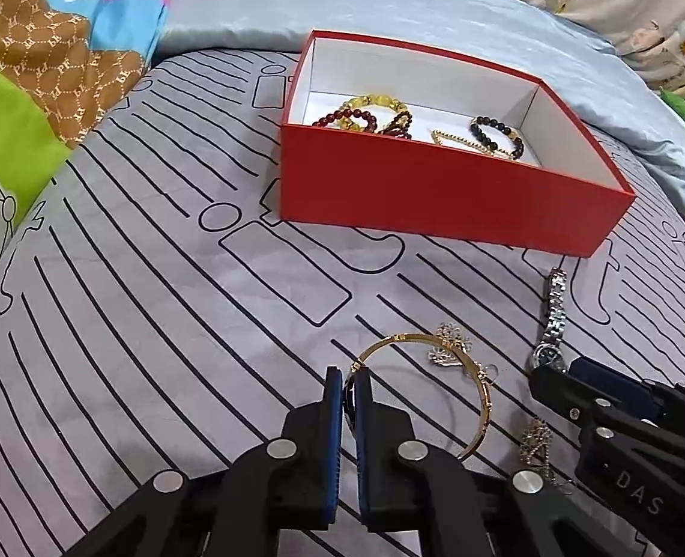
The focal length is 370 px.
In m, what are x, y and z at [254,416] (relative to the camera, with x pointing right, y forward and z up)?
(-0.038, 0.149, -0.059)

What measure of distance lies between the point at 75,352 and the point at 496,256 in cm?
24.9

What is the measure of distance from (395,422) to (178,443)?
10.2 cm

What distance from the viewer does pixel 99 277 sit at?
0.173 meters

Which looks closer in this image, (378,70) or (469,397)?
(469,397)

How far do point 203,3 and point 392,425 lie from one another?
58.8 centimetres

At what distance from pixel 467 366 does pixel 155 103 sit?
1.099ft

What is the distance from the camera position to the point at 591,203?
0.627 feet

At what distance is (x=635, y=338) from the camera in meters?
0.198

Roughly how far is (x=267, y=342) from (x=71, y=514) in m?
0.129

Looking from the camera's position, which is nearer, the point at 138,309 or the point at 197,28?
the point at 138,309

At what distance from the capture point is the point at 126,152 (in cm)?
23.6

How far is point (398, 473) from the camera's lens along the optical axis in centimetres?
7.4

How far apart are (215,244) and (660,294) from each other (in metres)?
0.342

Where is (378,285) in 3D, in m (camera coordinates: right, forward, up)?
(0.019, 0.197, -0.004)

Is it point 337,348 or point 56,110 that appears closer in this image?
point 337,348

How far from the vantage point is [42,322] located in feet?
0.495

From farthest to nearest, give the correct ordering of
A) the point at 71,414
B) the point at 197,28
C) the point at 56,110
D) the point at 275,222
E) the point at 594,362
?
the point at 197,28
the point at 56,110
the point at 275,222
the point at 594,362
the point at 71,414

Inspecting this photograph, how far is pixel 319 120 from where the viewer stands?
26.7 cm

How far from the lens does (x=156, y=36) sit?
338mm

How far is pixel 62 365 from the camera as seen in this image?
142mm

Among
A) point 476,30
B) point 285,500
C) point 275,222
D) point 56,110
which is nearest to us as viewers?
point 285,500

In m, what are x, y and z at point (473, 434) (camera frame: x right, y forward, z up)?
(0.062, 0.155, -0.073)
